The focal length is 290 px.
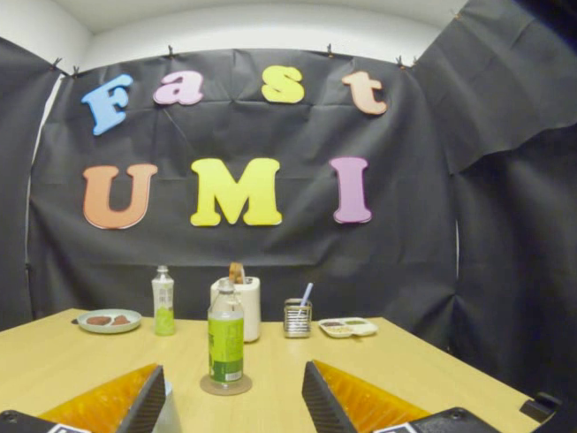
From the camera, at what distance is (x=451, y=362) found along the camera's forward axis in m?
0.47

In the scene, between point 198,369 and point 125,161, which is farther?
point 125,161

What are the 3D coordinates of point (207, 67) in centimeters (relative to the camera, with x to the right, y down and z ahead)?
(-32.2, -79.6, 109.0)

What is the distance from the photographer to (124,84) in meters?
1.05

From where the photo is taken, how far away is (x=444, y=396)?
0.34 meters

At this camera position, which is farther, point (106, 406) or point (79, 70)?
point (79, 70)

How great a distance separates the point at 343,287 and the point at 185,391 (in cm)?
73.3

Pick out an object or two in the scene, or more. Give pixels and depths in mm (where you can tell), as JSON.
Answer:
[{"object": "white jug", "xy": [246, 307]}, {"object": "pale cup", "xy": [166, 424], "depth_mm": 229}, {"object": "plate", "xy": [109, 321]}, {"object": "clear bottle", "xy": [225, 336]}, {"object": "round brown coaster", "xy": [225, 389], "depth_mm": 398}, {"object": "metal holder", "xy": [297, 318], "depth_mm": 708}]

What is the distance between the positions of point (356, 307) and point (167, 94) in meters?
1.26

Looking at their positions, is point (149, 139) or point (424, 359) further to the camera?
point (149, 139)

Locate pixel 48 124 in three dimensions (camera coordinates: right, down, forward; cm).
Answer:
(-114.4, -60.4, 96.7)

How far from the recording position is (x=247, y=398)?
0.38 m

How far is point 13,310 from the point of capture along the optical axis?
699 mm

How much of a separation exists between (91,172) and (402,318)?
142.8 centimetres

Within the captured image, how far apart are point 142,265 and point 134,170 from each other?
0.43 meters

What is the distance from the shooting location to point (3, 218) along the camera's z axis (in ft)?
2.41

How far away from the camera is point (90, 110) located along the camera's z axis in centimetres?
101.6

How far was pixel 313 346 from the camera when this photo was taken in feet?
2.08
